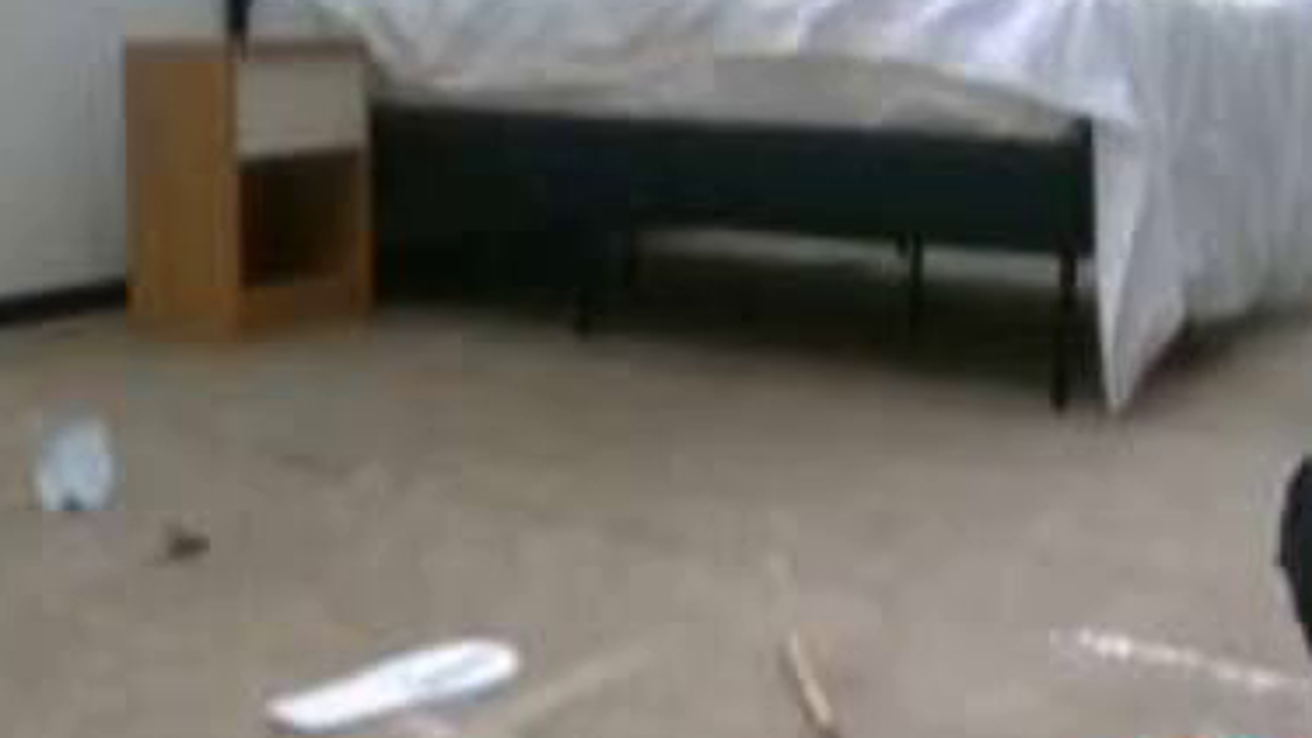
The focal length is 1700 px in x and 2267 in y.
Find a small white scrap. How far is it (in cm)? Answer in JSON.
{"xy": [446, 673], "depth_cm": 162.8}
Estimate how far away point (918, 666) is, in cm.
167.0
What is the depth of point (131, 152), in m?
3.354
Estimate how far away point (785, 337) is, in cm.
327.9
